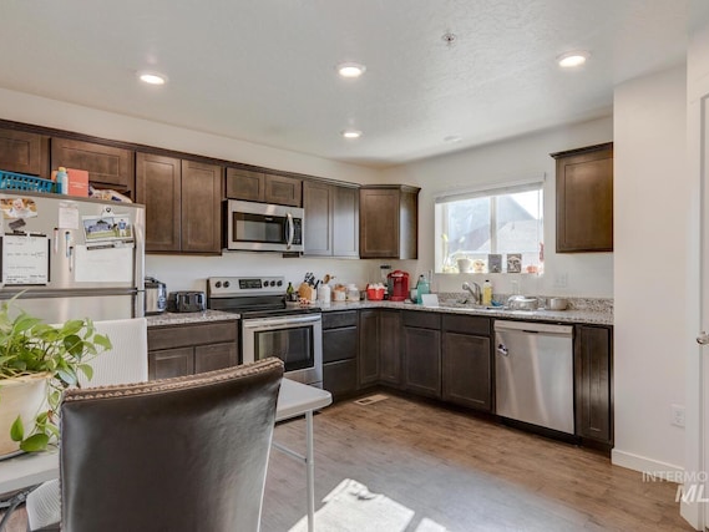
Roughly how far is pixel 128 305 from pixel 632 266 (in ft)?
10.6

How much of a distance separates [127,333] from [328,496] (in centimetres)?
138

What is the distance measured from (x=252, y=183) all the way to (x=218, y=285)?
0.98 metres

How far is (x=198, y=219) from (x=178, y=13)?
5.97 feet

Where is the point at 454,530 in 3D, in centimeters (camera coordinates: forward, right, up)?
(201, 48, -126)

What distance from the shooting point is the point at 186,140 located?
12.3ft

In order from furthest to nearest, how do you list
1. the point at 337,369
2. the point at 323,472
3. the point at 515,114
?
the point at 337,369 > the point at 515,114 > the point at 323,472

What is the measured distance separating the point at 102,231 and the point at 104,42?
1.08 m

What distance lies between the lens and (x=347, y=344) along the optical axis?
4.09 metres

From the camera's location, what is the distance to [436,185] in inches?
184

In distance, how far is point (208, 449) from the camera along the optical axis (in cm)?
86

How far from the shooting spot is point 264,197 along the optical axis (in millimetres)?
3977

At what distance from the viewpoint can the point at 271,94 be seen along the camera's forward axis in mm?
2942

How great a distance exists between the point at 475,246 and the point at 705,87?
8.29 ft

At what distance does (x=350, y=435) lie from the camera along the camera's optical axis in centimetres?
320

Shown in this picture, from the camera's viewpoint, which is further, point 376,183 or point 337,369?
point 376,183

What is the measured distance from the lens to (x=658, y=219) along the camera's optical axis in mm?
2514

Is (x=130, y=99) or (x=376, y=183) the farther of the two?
(x=376, y=183)

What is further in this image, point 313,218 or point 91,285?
point 313,218

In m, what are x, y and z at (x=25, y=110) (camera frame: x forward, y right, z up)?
(2.97, -2.26, 1.07)

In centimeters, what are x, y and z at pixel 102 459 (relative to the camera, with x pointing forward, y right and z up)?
(76, -44, -34)

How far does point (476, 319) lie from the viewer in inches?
138

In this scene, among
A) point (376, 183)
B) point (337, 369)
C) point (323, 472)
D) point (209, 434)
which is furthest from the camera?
point (376, 183)
